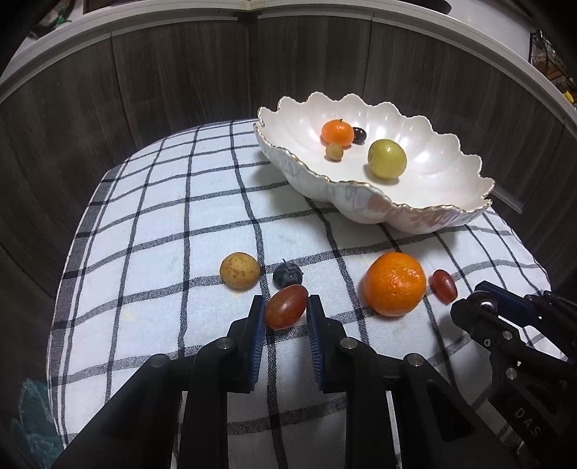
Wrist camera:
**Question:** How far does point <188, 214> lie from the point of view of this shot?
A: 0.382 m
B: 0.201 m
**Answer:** B

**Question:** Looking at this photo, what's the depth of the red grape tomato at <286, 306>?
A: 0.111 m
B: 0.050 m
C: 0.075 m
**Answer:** A

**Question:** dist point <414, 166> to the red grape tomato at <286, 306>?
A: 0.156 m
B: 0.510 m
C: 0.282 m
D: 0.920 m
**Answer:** C

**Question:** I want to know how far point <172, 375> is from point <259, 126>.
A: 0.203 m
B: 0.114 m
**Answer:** A

